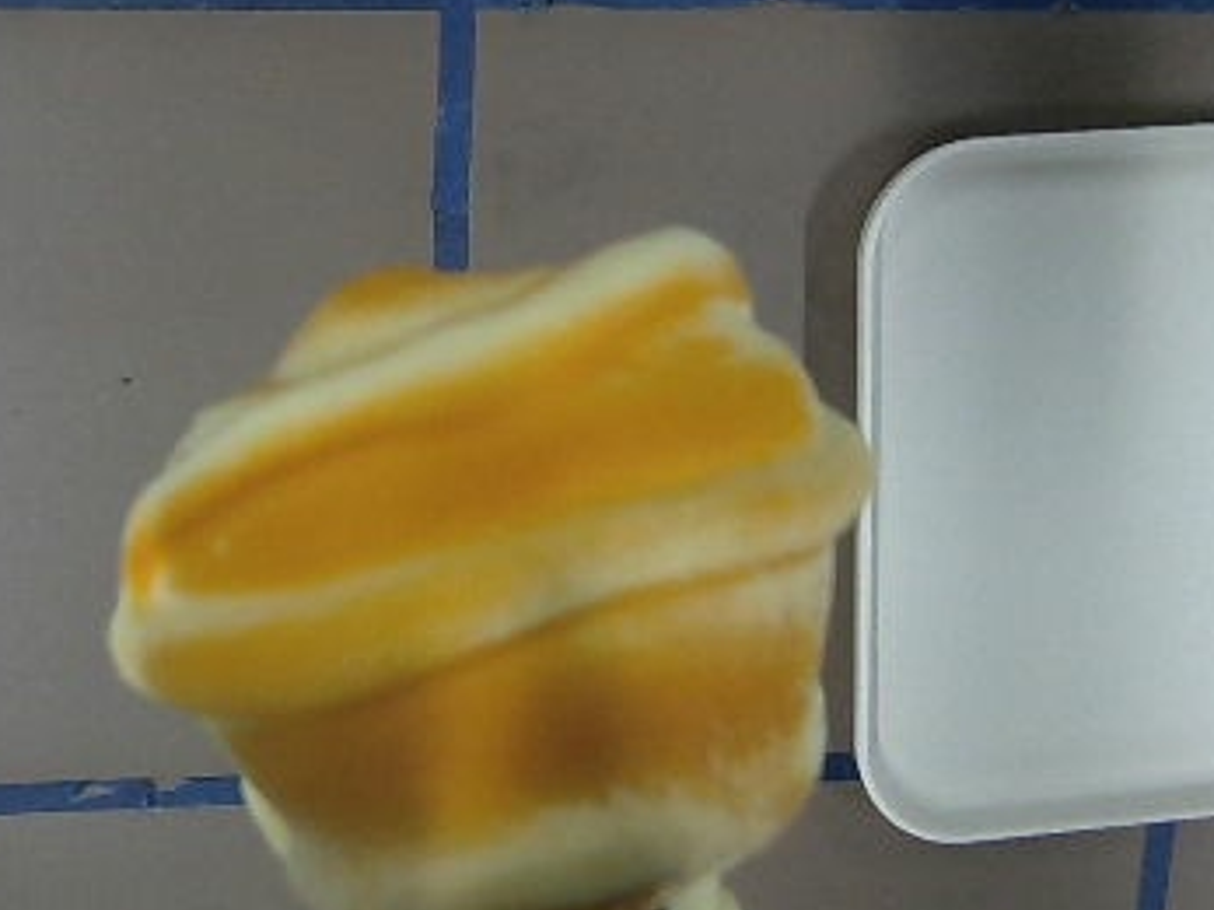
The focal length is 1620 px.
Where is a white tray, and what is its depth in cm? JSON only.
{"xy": [1187, 376], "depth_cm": 49.2}
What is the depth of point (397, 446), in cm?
13.6
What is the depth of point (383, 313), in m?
0.149
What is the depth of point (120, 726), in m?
0.485
